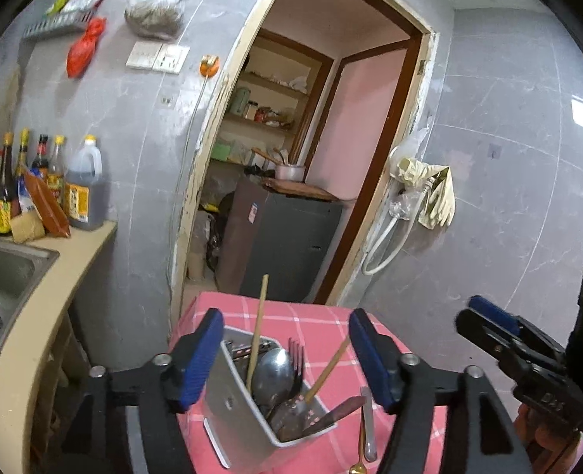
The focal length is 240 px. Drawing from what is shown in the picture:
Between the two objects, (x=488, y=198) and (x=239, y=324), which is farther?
(x=488, y=198)

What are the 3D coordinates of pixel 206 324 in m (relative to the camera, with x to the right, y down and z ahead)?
(-0.039, 0.040, 0.099)

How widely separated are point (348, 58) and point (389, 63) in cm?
55.0

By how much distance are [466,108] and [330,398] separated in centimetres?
110.4

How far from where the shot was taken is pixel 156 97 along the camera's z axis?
494mm

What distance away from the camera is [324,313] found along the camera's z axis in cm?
52.0

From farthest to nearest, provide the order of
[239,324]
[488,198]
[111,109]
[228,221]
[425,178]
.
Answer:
[228,221], [425,178], [488,198], [111,109], [239,324]

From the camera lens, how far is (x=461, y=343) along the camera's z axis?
24.02 inches

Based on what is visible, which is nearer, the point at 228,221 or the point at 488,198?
the point at 488,198

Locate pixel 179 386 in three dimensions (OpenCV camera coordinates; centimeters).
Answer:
(-3.8, 5.0, 6.3)

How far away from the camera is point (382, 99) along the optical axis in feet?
3.919

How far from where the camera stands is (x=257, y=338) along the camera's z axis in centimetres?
21.4

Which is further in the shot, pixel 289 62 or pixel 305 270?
pixel 289 62

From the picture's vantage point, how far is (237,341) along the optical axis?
20.0 centimetres

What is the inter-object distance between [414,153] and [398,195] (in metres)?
0.186

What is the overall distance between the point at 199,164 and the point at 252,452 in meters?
0.679

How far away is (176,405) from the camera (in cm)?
5.7

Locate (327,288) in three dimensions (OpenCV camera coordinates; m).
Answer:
(0.175, 0.246, 1.130)

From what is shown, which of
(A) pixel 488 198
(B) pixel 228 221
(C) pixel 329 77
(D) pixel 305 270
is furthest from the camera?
(C) pixel 329 77

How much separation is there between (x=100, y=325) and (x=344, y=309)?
0.896m

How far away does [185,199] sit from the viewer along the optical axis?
0.661 meters

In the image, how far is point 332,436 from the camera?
24.9 centimetres

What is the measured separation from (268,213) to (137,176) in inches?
26.96
